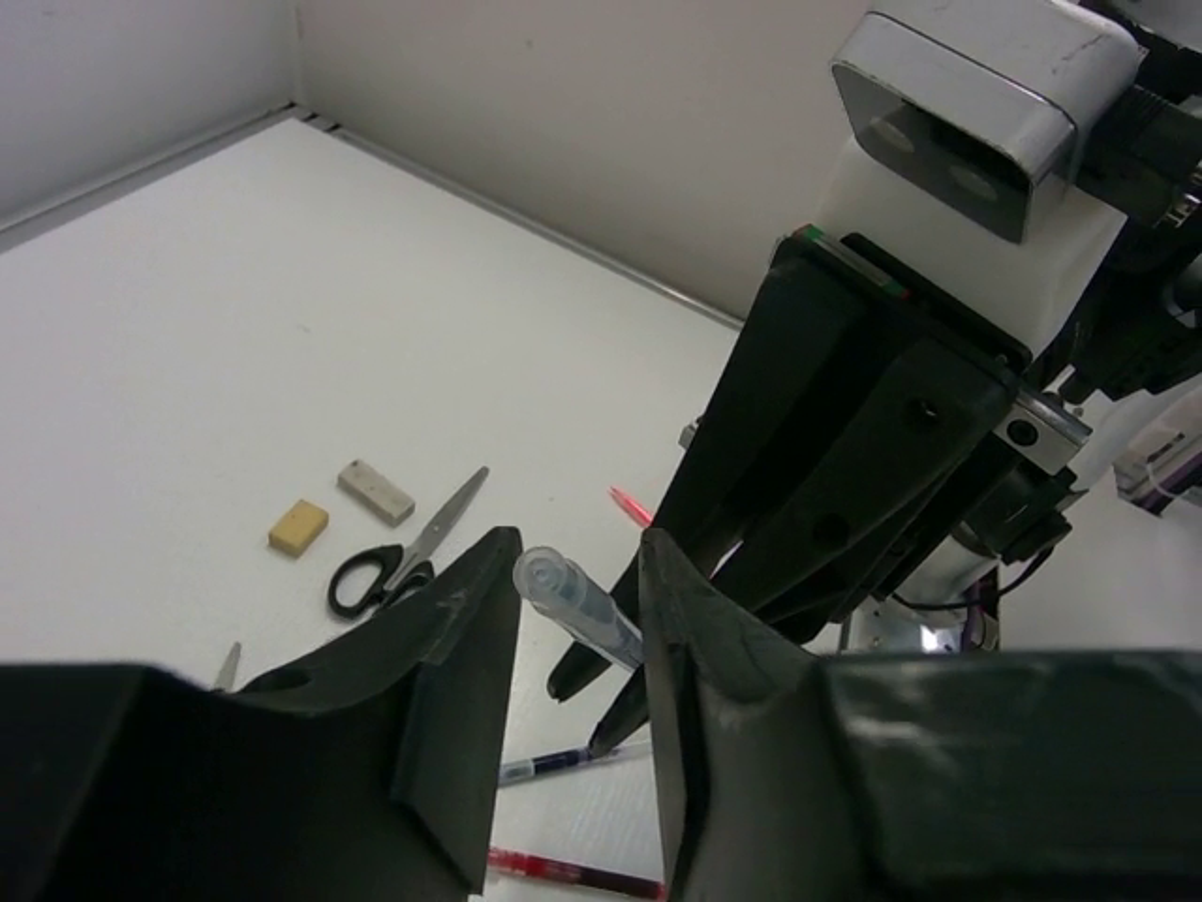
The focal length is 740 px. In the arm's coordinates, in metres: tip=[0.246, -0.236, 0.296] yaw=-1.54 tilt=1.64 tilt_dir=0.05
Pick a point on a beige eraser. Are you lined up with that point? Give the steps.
Beige eraser: at (303, 525)
Going straight down, the gripper lands at: (431, 897)
Gap right in the picture ≈ -0.113 m
Gap up in the picture ≈ 0.197 m
Picture right, in the arm's axes = (cos(yaw), sin(yaw)) = (cos(-1.54), sin(-1.54)) = (0.031, -1.000)
Picture up, in the arm's axes = (-sin(yaw), cos(yaw)) = (1.000, 0.031)
Move = gap right × picture right + gap up × picture up = -0.113 × (0.031, -1.000) + 0.197 × (1.000, 0.031) = (0.193, 0.119) m
New position = tip + move = (0.246, -0.236) + (0.193, 0.119) = (0.439, -0.117) m
Length of the move = √(0.193² + 0.119²) = 0.227 m
Lined up (within 0.02 m)? 0.227 ≥ 0.02, so no
